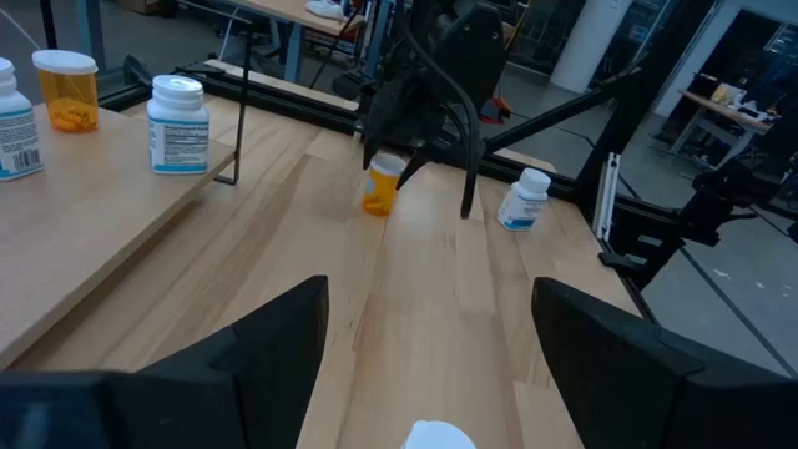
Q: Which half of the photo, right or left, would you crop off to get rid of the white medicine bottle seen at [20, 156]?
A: Left
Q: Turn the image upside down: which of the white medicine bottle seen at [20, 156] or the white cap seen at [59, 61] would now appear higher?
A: The white medicine bottle
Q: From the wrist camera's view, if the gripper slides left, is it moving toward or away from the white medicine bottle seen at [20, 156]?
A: Toward
